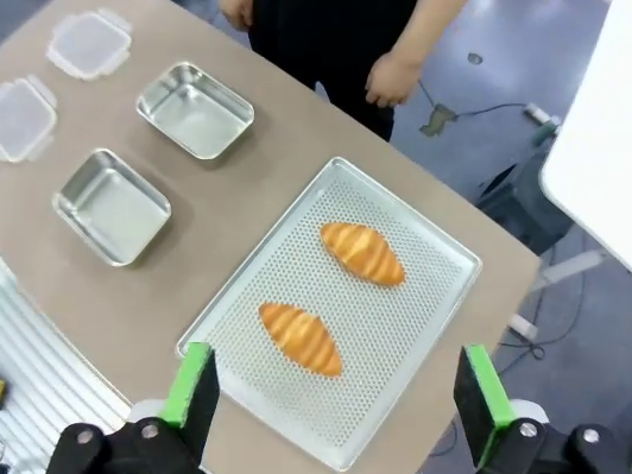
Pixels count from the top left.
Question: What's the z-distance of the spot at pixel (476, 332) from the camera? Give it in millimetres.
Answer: 652 millimetres

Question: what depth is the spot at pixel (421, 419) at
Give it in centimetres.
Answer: 60.5 centimetres

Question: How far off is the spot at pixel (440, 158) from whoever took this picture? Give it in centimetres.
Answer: 176.3 centimetres

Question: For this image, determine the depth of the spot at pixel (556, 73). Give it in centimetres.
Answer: 200.7 centimetres

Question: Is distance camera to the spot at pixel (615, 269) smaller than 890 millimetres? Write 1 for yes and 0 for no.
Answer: 0

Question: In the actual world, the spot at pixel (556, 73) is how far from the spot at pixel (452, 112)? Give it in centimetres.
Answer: 80.3 centimetres

